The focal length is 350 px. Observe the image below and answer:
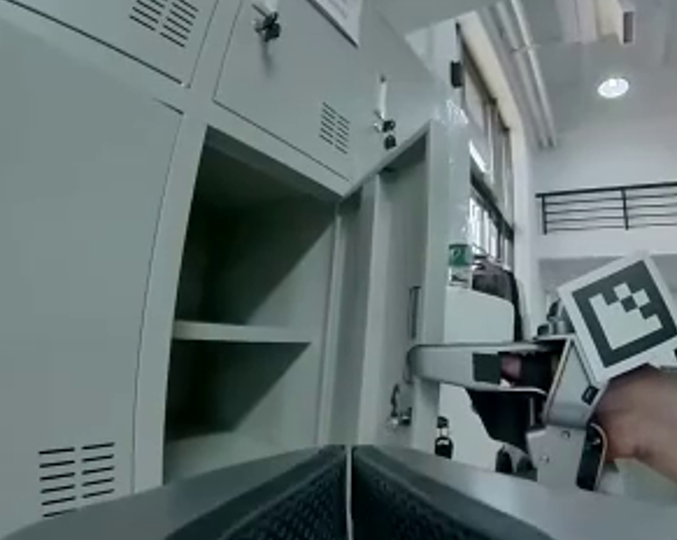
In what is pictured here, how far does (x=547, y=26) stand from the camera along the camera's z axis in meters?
3.88

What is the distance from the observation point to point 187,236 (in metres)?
0.73

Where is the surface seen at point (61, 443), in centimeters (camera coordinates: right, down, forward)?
(-22.0, 13.7, 21.9)

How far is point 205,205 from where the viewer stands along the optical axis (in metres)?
0.69

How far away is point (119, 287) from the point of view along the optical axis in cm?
27.2

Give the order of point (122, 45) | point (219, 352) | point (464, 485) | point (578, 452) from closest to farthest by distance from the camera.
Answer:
point (464, 485) < point (578, 452) < point (122, 45) < point (219, 352)

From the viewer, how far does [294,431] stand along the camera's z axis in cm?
53.4

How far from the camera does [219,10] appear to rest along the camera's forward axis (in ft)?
1.15

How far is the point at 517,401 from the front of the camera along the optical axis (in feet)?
0.82

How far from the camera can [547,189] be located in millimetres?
5620

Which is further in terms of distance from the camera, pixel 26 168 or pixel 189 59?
pixel 189 59

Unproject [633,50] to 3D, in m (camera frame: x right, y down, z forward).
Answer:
(4.226, -3.179, 3.687)

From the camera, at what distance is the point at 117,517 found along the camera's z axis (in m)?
0.06

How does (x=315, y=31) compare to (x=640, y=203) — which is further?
(x=640, y=203)

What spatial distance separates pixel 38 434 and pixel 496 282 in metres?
2.51

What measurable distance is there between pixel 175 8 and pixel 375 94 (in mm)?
401

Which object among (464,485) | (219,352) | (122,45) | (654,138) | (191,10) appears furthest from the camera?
(654,138)

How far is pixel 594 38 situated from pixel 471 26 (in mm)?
2072

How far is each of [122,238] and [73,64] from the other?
158 mm

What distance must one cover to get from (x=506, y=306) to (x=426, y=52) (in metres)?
1.88

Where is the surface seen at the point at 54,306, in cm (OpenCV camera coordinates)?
(-21.7, 2.7, 22.6)

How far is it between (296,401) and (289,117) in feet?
1.40

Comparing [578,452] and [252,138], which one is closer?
[578,452]
